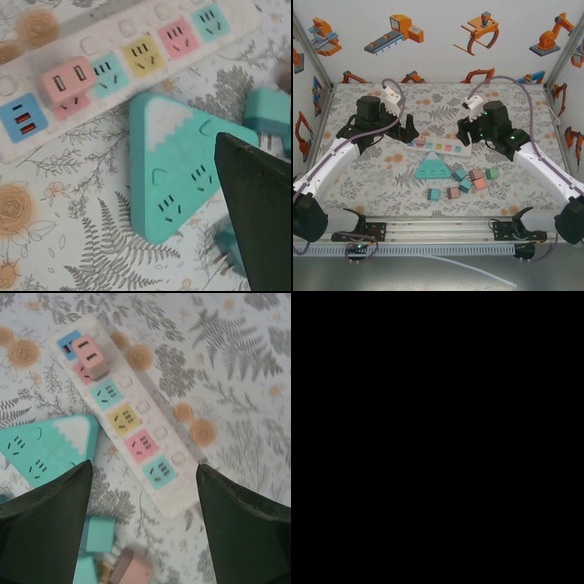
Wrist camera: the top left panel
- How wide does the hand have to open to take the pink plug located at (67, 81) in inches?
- 1.1 in.
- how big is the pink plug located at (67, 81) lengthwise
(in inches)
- 1.6 in.
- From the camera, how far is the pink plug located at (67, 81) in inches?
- 10.7 in.
